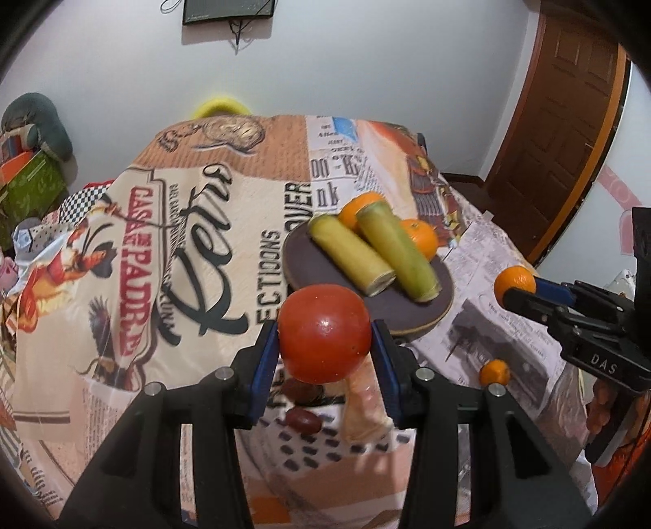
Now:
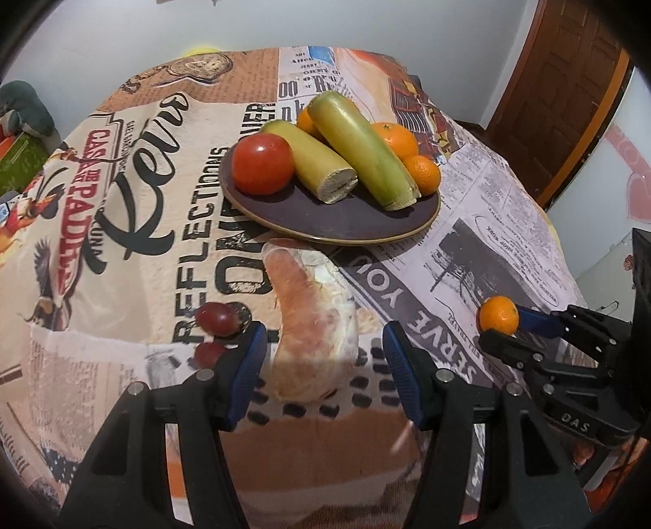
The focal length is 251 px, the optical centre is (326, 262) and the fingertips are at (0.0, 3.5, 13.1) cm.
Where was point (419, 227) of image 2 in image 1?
[440, 315]
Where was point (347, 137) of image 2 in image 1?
[389, 244]
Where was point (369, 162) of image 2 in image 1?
[406, 266]
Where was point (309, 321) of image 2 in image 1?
[369, 389]
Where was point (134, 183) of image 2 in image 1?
[196, 261]
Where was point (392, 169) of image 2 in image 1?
[422, 271]
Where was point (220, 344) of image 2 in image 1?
[303, 409]
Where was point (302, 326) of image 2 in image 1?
[364, 392]
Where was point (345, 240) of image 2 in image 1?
[389, 330]
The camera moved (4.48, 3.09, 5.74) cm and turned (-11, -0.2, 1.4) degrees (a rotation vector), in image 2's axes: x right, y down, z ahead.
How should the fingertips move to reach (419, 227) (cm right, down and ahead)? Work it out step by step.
In image 1: (440, 315)
Lens distortion: too large to triangulate
Depth ~ 16.5 cm
Right of the camera ~ 6.5 cm
Down from the camera ~ -2.4 cm
Offset = (right, down, depth) - fingertips = (6.5, -2.4, 16.5) - (0.0, 3.5, 13.1) = (6.5, -5.9, 3.4) cm
Is that point where the fingertips would close? no
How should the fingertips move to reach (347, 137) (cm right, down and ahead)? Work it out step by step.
In image 1: (389, 244)
Lens distortion: too large to triangulate
Depth ~ 17.1 cm
Right of the camera ~ 1.6 cm
Down from the camera ~ -9.3 cm
Offset = (right, down, depth) - fingertips = (1.6, -9.3, 17.1) - (0.0, 3.5, 13.1) = (1.6, -12.8, 4.0) cm
Is that point where the fingertips would close? no
